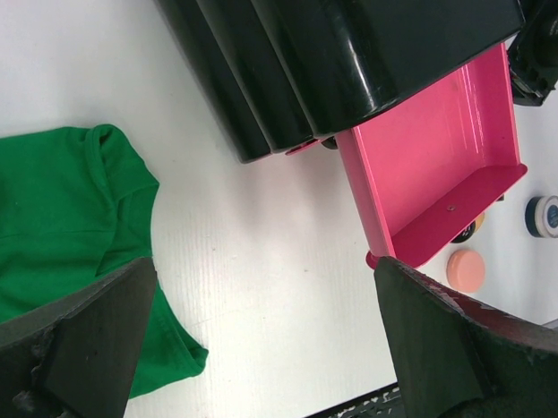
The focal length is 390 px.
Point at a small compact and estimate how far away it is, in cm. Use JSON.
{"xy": [546, 209], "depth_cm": 56.1}
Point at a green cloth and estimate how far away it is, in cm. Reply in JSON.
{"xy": [16, 212], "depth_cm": 26.9}
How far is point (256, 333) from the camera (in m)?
0.371
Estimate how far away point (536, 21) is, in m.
0.393
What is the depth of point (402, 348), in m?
0.119
